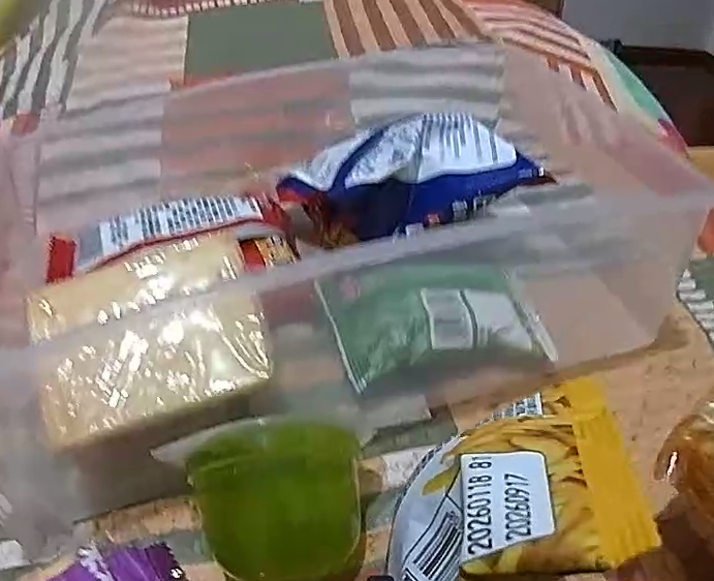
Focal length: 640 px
Is it the spot at pixel (586, 117) or the spot at pixel (349, 347) that's farther from the camera? Use a full sentence.

Checking the spot at pixel (586, 117) against the spot at pixel (349, 347), the farther from the camera turns out to be the spot at pixel (586, 117).

What's the straight distance from the spot at pixel (185, 184) over to the spot at pixel (249, 60)? Round it. Use a full sentence.

The straight-line distance between the spot at pixel (185, 184) and the spot at pixel (249, 60) is 17 cm.

Quick one: depth of the spot at pixel (16, 329)? Round it. Use a full sentence.

The camera sees the spot at pixel (16, 329) at a depth of 21 cm.

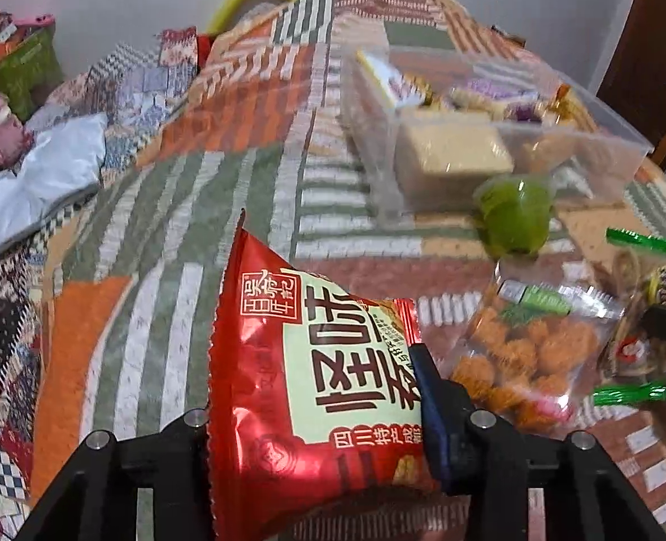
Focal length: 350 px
Is it the spot at pixel (75, 252) or the spot at pixel (181, 76) that's farther from the camera? Use a full sentence.

Checking the spot at pixel (75, 252) against the spot at pixel (181, 76), the farther from the camera turns out to be the spot at pixel (181, 76).

What's the straight distance from the spot at pixel (181, 76) over to the spot at pixel (422, 64)? Round it. Use a full sentence.

The straight-line distance between the spot at pixel (181, 76) and the spot at pixel (422, 64) is 71 cm.

Quick one: depth of the spot at pixel (385, 382)? Round it. Use a full sentence.

The camera sees the spot at pixel (385, 382) at a depth of 9 cm.

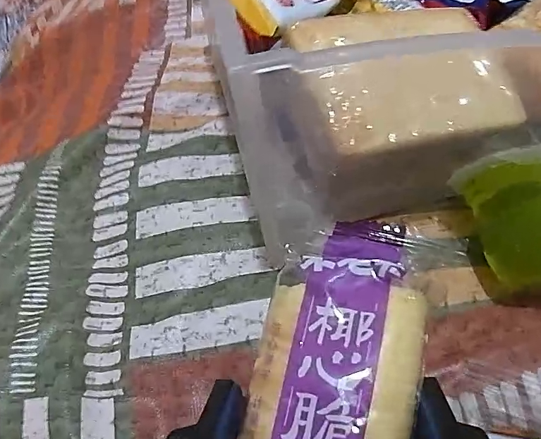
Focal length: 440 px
Is it the spot at pixel (43, 408) or the spot at pixel (402, 215) that's farther from the camera? Use a full sentence.

Checking the spot at pixel (43, 408) against the spot at pixel (402, 215), the farther from the camera turns out to be the spot at pixel (402, 215).

What's the straight distance from the spot at pixel (304, 304) over to the spot at pixel (43, 408)? Round it. Use a full sentence.

The straight-line distance between the spot at pixel (304, 304) and the spot at pixel (43, 408) is 10 cm.

Quick one: depth of the spot at pixel (265, 404)? Round it. Use a full sentence.

The camera sees the spot at pixel (265, 404) at a depth of 10 cm.

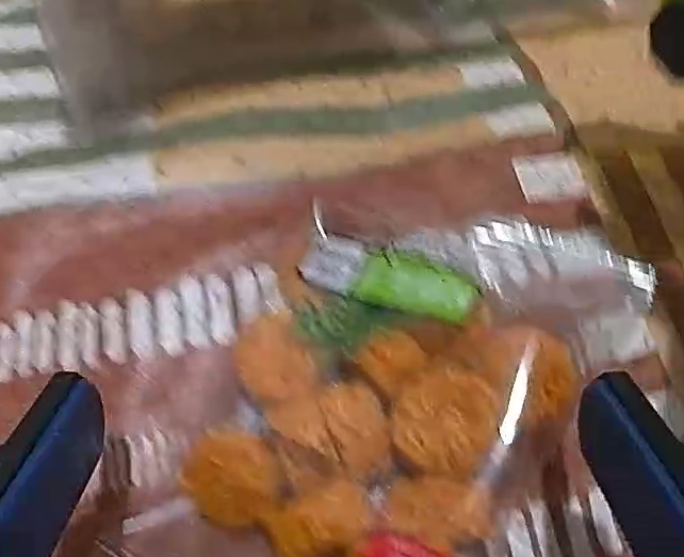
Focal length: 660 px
Is it the spot at pixel (343, 215) or the spot at pixel (489, 22) that's farther from the camera? Use a full sentence.

Checking the spot at pixel (343, 215) against the spot at pixel (489, 22), the farther from the camera turns out to be the spot at pixel (489, 22).

What's the straight distance from the spot at pixel (516, 471) over to the spot at pixel (353, 91)? Round it. Use a full sentence.

The straight-line distance between the spot at pixel (516, 471) and the spot at pixel (353, 91) is 12 cm.

Quick one: depth of the spot at pixel (248, 306)? Round it. Use a full sentence.

The camera sees the spot at pixel (248, 306) at a depth of 16 cm.

